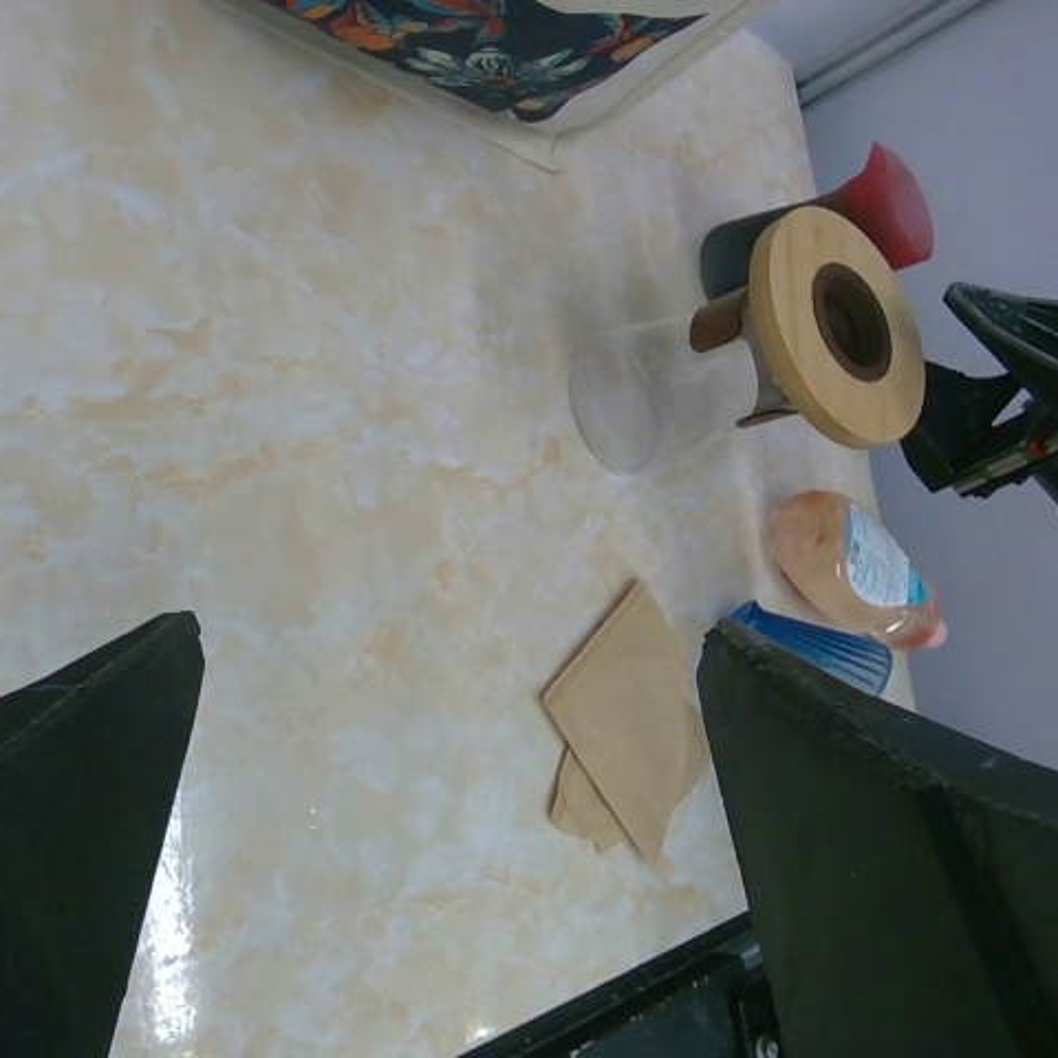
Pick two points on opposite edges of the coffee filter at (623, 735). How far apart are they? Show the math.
Real size ≈ 13.0 cm
Endpoints: (613, 604), (632, 848)
Apparent size = √((632 − 613)² + (848 − 604)²) = 245 px
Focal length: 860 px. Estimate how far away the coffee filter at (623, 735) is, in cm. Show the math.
Depth = focal length × real size ÷ apparent size = 860 × 13.0 ÷ 245 = 45.6 cm
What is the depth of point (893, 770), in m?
0.084
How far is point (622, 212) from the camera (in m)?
0.573
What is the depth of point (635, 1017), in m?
0.432
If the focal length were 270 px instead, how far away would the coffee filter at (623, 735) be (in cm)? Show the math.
Depth = focal length × real size ÷ apparent size = 270 × 13.0 ÷ 245 = 14.3 cm
